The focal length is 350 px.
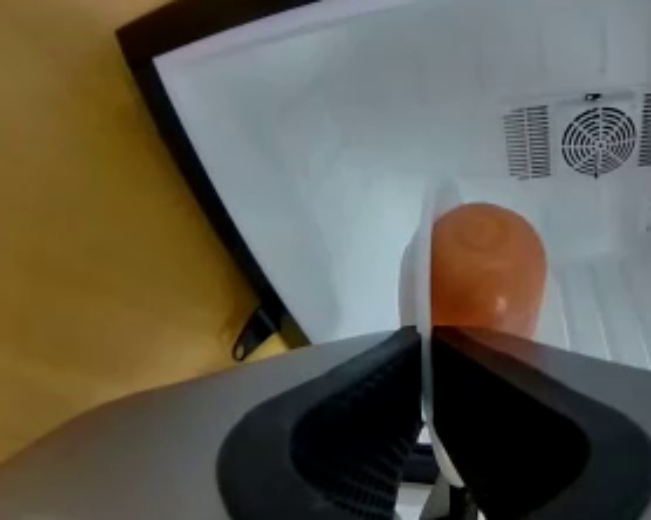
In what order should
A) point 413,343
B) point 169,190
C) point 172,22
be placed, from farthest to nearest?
point 169,190 > point 172,22 > point 413,343

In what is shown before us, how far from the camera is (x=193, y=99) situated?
17.5 centimetres

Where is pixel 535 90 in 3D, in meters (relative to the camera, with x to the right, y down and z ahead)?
(0.194, -0.154, 0.263)

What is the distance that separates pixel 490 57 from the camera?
0.26 meters

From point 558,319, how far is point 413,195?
222mm

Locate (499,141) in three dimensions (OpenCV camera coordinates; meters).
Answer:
(0.177, -0.117, 0.317)

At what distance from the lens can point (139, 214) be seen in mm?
214

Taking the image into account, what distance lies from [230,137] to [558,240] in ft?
1.27

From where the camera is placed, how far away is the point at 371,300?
362mm

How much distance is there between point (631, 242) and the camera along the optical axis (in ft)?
1.11

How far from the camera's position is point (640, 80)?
0.21 m

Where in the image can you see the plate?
(427, 322)

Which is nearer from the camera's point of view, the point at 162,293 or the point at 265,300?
the point at 162,293

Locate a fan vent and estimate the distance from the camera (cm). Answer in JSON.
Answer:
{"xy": [593, 134], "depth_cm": 26.8}

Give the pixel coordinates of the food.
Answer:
(483, 258)

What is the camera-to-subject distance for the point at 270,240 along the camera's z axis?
241 mm

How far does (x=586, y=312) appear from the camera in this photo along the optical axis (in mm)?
336

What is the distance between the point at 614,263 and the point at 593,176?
0.13 m

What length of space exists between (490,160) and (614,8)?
19.9 centimetres

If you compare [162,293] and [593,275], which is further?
[593,275]
